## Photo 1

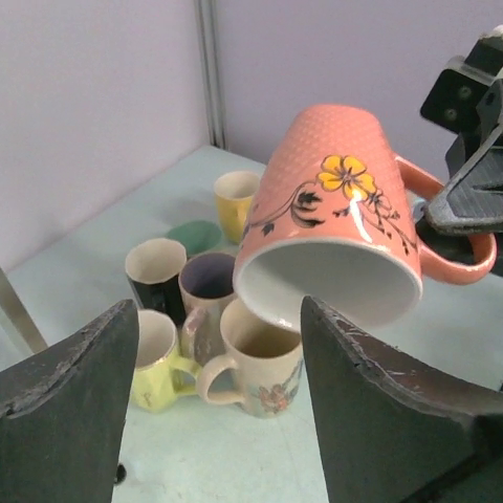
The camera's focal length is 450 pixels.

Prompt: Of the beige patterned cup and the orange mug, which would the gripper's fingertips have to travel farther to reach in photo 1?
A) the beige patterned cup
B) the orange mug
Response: A

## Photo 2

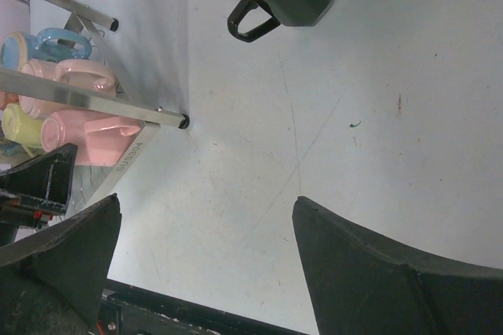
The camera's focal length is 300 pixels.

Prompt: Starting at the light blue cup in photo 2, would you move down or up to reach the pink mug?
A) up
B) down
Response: B

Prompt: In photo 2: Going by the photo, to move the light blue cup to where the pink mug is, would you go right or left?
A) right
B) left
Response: A

